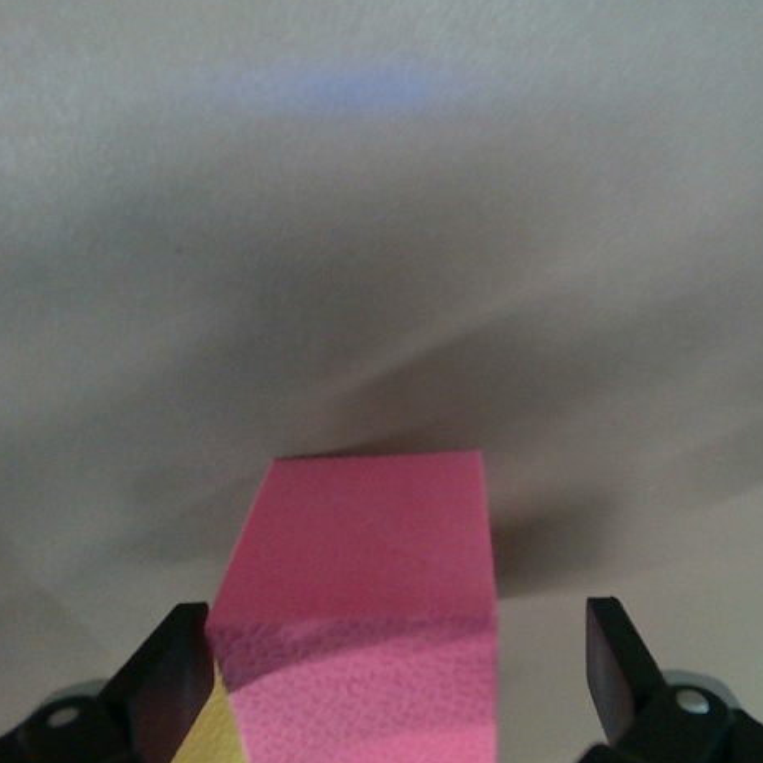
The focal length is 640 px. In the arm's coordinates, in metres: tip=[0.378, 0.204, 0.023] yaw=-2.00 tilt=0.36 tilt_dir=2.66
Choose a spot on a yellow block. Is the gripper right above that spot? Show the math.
Yellow block: pixel (217, 727)
Where the gripper would land: (401, 607)
Gap right in the image ~ -0.055 m
Gap up in the image ~ -0.047 m
Image right, in the arm's axes = (cos(yaw), sin(yaw)) = (cos(-2.00), sin(-2.00)) = (-0.416, -0.909)
Image up, in the arm's axes = (-sin(yaw), cos(yaw)) = (0.909, -0.416)
Move = gap right * image right + gap up * image up = -0.055 * (-0.416, -0.909) + (-0.047) * (0.909, -0.416) = (-0.020, 0.070) m
Goal = tip + move = (0.378, 0.204) + (-0.020, 0.070) = (0.358, 0.274) m
Length of the move = sqrt((-0.020)**2 + 0.070**2) = 0.073 m
Lined up (within 0.02 m)? 0.073 >= 0.02, so no
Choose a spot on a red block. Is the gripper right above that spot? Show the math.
Red block: pixel (365, 573)
Where the gripper would land: (401, 607)
Gap right in the image ~ -0.006 m
Gap up in the image ~ 0.027 m
Image right, in the arm's axes = (cos(yaw), sin(yaw)) = (cos(-2.00), sin(-2.00)) = (-0.416, -0.909)
Image up, in the arm's axes = (-sin(yaw), cos(yaw)) = (0.909, -0.416)
Move = gap right * image right + gap up * image up = -0.006 * (-0.416, -0.909) + 0.027 * (0.909, -0.416) = (0.027, -0.006) m
Goal = tip + move = (0.378, 0.204) + (0.027, -0.006) = (0.405, 0.198) m
Length of the move = sqrt(0.027**2 + (-0.006)**2) = 0.028 m
Lined up (within 0.02 m)? 0.028 >= 0.02, so no
